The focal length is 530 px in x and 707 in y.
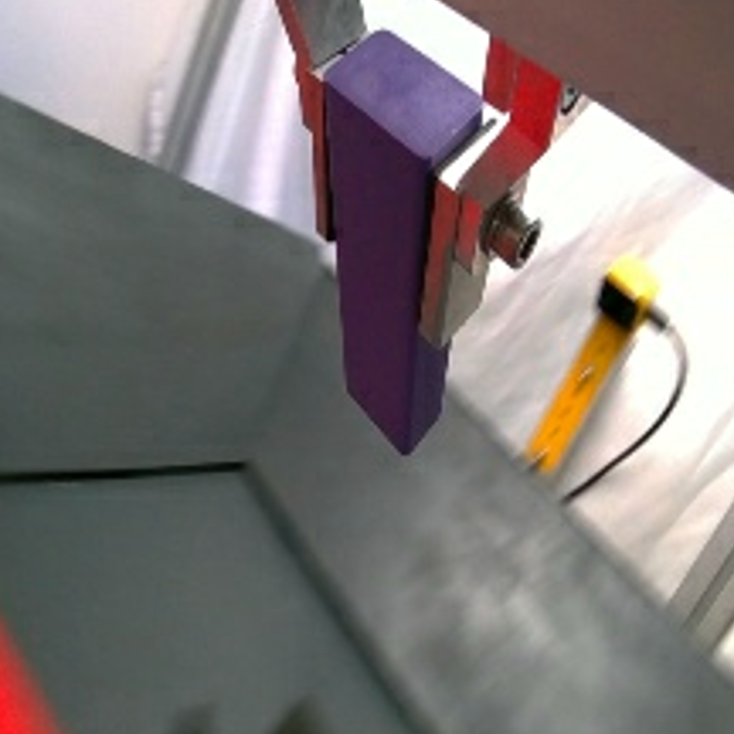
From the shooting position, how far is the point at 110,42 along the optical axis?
2.917ft

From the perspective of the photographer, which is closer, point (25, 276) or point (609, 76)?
point (609, 76)

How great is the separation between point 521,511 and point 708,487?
195mm

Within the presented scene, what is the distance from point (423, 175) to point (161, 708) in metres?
0.304

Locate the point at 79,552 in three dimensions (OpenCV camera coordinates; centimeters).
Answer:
(-19.5, 9.4, 35.6)

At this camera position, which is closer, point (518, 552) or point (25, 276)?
point (25, 276)

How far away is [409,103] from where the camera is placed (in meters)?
0.111

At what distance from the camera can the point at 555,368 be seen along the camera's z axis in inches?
23.90

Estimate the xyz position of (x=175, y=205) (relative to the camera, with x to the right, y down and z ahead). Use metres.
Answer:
(-0.178, -0.113, 0.491)

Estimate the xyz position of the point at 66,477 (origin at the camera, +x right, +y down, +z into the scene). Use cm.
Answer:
(-22.5, 6.2, 39.2)

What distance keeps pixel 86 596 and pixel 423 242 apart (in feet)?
1.042

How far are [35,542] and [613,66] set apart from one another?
38.9 centimetres

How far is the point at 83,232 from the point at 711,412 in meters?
0.586

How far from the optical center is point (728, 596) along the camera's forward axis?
18.51 inches

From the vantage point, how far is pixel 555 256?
0.597 metres

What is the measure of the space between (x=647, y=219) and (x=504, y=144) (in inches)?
20.97

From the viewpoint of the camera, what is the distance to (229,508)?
0.485m

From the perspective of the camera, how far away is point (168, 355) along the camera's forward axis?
469mm

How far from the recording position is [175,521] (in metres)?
0.431

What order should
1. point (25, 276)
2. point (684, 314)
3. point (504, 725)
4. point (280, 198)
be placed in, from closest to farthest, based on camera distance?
1. point (25, 276)
2. point (504, 725)
3. point (684, 314)
4. point (280, 198)

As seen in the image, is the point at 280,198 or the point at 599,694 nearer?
the point at 599,694

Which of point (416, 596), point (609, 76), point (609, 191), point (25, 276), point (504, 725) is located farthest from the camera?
point (609, 191)

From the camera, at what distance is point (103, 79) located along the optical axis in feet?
2.962
